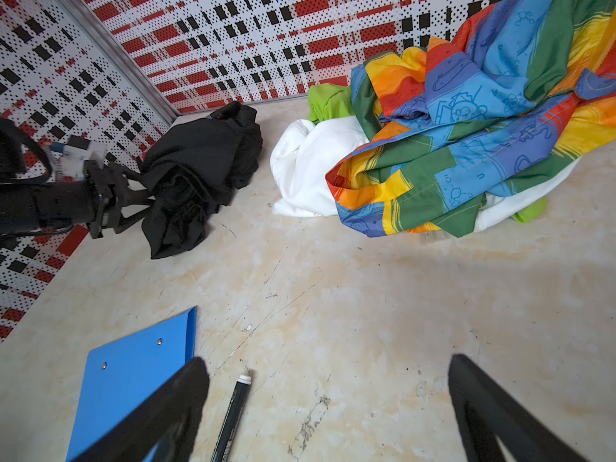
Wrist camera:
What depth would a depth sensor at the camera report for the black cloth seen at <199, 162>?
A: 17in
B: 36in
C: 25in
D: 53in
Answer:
A
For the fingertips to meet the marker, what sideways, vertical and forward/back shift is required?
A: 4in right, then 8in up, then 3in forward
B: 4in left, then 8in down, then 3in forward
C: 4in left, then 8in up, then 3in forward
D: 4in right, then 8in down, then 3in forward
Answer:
B
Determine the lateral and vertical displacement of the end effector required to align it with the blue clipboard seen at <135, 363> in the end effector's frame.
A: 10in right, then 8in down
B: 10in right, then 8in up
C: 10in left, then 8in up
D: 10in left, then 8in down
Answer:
D
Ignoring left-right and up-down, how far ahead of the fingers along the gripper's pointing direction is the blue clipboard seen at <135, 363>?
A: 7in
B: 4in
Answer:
A
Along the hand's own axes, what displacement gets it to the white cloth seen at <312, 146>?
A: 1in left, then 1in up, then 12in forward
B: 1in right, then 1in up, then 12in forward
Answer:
A
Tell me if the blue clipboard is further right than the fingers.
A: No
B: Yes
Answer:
A
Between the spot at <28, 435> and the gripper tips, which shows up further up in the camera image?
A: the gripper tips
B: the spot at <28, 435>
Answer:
A
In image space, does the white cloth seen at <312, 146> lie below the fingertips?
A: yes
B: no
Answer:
B
